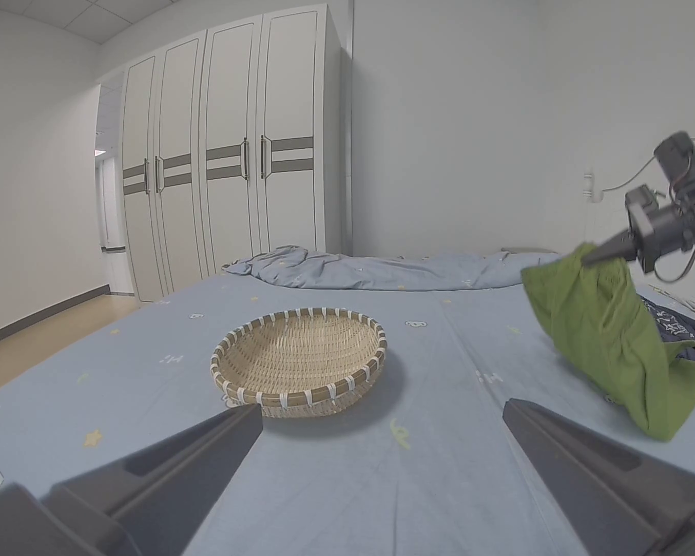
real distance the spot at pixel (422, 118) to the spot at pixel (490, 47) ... 81.5 centimeters
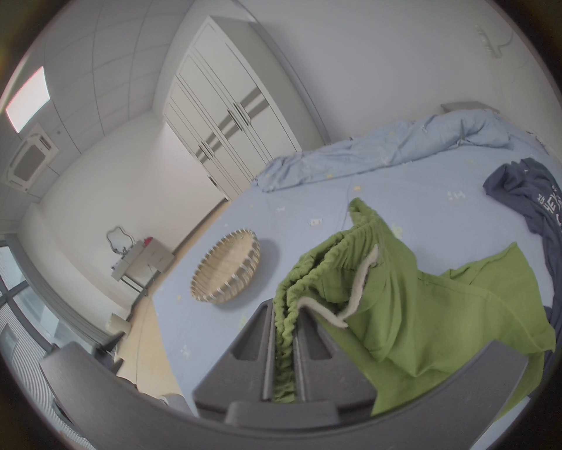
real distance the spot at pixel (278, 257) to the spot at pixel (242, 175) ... 156.3 centimeters
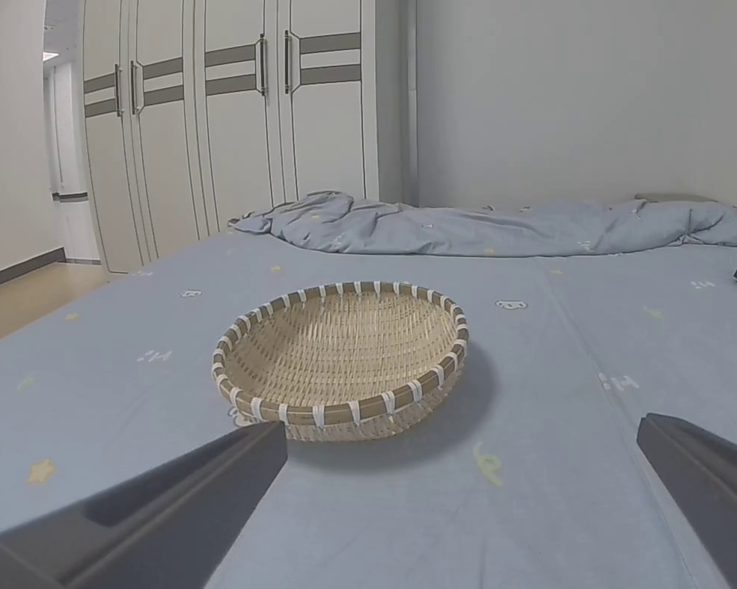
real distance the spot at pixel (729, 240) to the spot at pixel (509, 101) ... 120.0 centimeters
